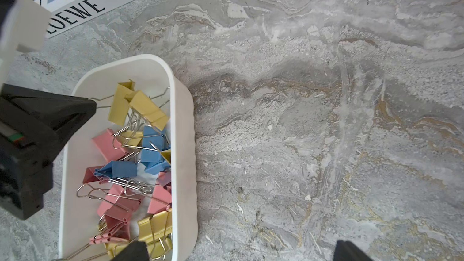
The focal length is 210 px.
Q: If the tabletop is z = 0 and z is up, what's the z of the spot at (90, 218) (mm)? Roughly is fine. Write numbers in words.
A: Thirty-three millimetres
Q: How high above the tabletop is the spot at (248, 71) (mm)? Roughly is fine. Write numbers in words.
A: Zero millimetres
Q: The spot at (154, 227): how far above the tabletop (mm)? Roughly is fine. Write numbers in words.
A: Twenty-nine millimetres
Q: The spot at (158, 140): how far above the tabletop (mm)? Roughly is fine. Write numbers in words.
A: Twenty millimetres
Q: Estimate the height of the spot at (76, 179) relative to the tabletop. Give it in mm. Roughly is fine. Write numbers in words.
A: Fifty-two millimetres
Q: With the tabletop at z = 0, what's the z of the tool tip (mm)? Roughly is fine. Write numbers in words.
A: One hundred fifty-four millimetres
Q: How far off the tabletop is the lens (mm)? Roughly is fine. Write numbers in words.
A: Two hundred fifty-two millimetres
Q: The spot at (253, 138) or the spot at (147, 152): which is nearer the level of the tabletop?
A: The spot at (253, 138)
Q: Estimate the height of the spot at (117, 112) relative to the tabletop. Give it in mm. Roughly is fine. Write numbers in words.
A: Forty-one millimetres
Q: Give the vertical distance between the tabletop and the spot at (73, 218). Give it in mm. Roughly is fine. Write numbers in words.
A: Fifty-three millimetres
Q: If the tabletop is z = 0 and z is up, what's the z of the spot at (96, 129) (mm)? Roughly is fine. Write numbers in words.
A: Thirty millimetres
